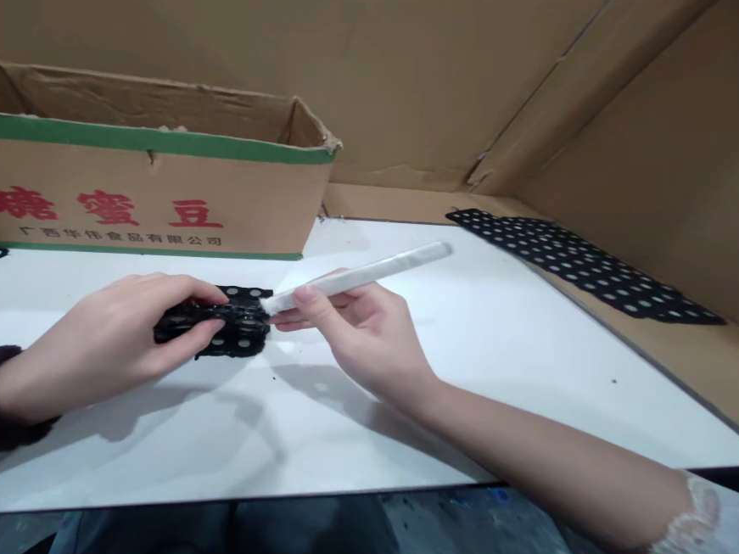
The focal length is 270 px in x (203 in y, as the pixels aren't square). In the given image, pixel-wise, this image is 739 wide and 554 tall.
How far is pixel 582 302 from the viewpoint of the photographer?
0.416m

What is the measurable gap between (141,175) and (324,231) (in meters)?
0.264

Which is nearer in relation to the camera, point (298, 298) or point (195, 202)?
point (298, 298)

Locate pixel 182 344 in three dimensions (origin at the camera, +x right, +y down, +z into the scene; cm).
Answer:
(-10.6, 5.3, 13.0)

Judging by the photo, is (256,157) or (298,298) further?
(256,157)

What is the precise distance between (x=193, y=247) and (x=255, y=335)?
15.2 cm

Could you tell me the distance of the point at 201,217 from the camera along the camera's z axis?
222 millimetres

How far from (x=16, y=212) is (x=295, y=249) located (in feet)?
0.930

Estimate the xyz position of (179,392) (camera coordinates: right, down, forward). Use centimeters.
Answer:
(-13.2, 11.1, 15.7)

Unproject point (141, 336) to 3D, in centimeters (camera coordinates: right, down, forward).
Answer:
(-11.0, 4.0, 10.4)

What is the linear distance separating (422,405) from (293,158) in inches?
9.33

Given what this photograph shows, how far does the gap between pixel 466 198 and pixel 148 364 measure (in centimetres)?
67.5

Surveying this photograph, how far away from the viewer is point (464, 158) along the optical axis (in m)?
0.611

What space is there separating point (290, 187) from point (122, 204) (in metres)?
0.157

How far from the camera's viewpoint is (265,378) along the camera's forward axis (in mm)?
192

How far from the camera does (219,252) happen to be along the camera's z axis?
27.3 cm

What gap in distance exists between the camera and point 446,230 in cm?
50.2

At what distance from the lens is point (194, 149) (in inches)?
6.78

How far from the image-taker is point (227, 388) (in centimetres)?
17.3

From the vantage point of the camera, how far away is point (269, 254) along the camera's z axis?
1.000ft
